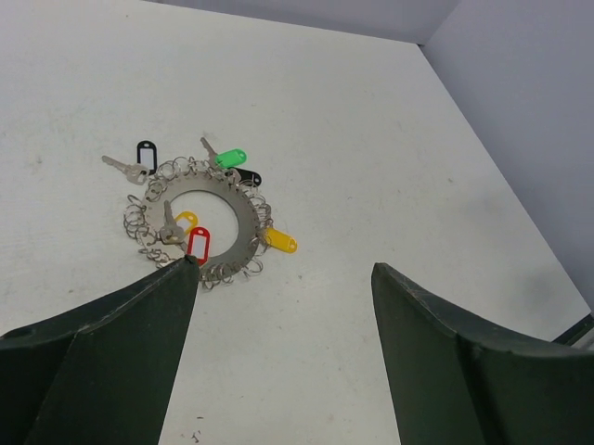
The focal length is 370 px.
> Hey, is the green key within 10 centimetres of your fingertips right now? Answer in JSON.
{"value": false}
